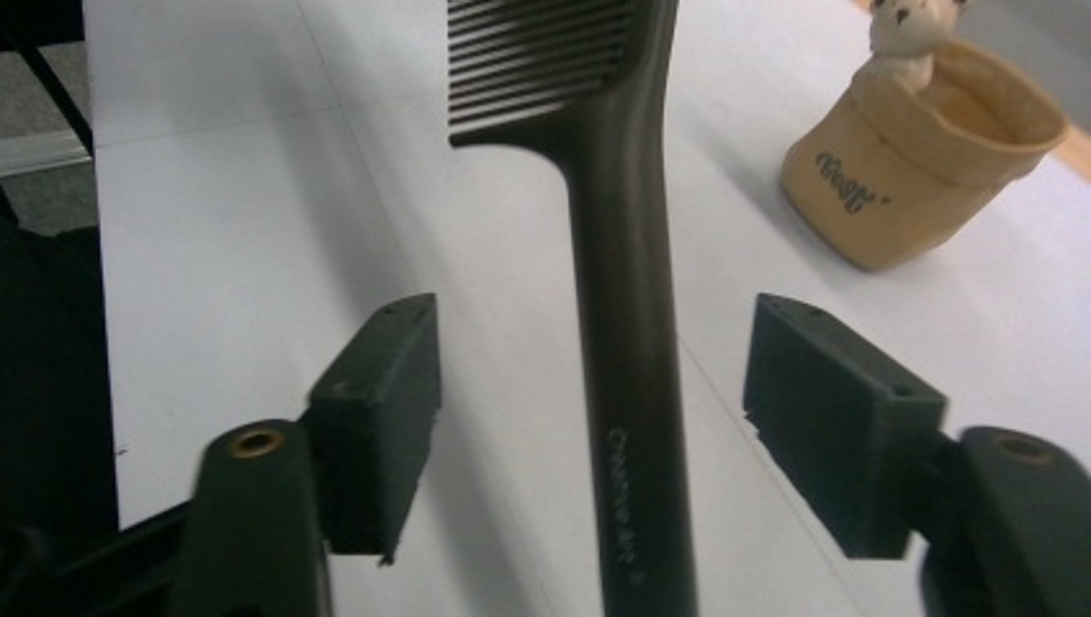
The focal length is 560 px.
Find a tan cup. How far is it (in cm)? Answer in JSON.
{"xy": [912, 155], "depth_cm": 22.0}
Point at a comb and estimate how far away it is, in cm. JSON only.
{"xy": [559, 60], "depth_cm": 8.3}
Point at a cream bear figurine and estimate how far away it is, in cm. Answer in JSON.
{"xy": [912, 37], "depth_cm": 20.8}
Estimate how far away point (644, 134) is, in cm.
7.9
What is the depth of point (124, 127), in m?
0.25
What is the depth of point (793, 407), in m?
0.09
